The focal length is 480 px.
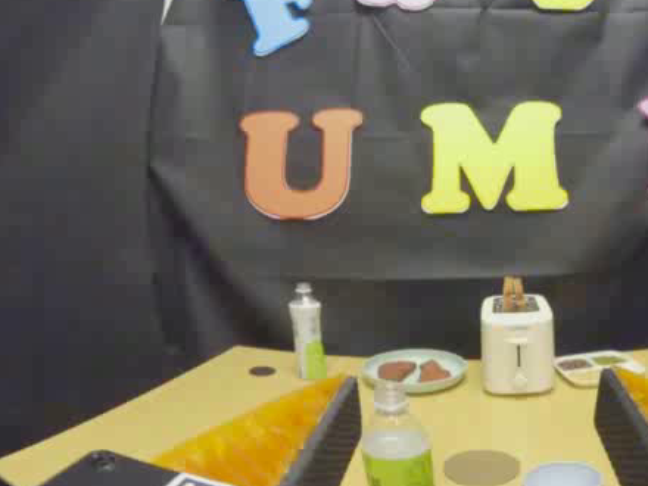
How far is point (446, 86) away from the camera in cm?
107.3

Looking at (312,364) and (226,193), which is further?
(226,193)

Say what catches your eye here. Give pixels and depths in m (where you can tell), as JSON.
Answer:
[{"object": "plate", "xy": [414, 370], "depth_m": 0.917}, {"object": "round brown coaster", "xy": [482, 467], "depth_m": 0.520}, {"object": "small tray", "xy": [598, 365]}, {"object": "white toaster", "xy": [517, 345], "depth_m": 0.728}, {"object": "bottle", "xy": [399, 467], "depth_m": 0.362}]

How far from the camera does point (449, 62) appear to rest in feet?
3.504

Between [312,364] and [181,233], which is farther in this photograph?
[181,233]

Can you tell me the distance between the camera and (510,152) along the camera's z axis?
1.030 meters

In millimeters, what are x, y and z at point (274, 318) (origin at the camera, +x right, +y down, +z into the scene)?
(-134, 219, 1196)

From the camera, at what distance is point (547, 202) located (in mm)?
1002

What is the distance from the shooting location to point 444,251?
107.8 centimetres

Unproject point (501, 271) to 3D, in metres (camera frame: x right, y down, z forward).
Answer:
(0.401, 0.081, 1.036)

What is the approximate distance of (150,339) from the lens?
1.198 meters

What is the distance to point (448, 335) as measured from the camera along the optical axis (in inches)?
42.45

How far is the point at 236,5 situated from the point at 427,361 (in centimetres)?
121.8

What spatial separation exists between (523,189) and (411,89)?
1.298ft

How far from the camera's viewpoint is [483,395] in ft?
2.561

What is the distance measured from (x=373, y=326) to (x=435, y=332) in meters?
0.148

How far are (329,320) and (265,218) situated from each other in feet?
1.067
